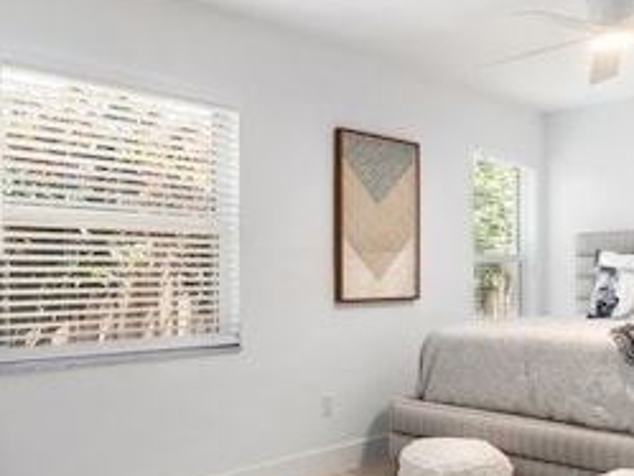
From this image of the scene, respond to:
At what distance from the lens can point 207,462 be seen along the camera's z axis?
336cm

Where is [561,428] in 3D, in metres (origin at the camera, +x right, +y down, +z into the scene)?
(1.07, 0.85, 3.22)

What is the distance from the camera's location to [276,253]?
3751 mm

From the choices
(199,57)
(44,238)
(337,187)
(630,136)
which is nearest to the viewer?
(44,238)

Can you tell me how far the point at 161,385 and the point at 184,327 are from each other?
318 mm

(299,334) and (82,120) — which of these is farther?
(299,334)

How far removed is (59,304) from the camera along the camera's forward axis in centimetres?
292

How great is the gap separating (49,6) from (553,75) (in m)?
3.17

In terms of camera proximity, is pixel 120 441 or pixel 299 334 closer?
pixel 120 441

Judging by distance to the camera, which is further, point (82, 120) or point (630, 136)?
point (630, 136)

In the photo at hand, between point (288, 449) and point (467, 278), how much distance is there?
6.35ft

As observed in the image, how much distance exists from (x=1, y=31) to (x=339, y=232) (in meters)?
2.00

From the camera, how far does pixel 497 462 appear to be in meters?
3.08

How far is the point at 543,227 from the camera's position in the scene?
585 cm

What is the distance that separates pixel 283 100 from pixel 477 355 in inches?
64.5

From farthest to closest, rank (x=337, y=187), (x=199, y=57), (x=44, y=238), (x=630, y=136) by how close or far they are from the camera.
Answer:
(x=630, y=136)
(x=337, y=187)
(x=199, y=57)
(x=44, y=238)

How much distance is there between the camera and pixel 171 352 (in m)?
3.24

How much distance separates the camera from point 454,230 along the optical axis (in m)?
4.96

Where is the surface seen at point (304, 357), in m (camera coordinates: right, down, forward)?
(-0.08, 0.65, 3.87)

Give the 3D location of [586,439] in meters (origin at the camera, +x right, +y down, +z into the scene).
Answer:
(1.14, 0.86, 3.11)

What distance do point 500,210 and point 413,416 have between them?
2326 millimetres

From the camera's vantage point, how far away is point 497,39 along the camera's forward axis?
161 inches

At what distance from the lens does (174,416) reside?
323 centimetres
